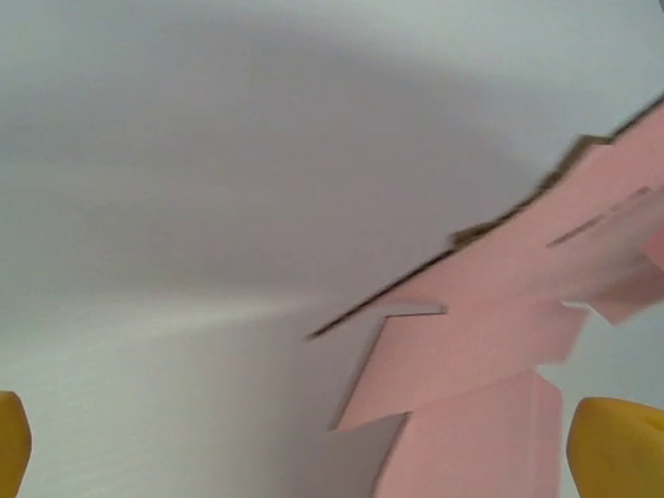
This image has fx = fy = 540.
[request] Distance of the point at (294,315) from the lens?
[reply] ~257 mm
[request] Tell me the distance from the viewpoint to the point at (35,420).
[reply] ~186 mm
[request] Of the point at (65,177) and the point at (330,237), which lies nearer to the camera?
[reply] the point at (65,177)
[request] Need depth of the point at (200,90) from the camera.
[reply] ~258 mm
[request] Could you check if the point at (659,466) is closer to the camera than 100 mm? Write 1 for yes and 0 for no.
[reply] 1
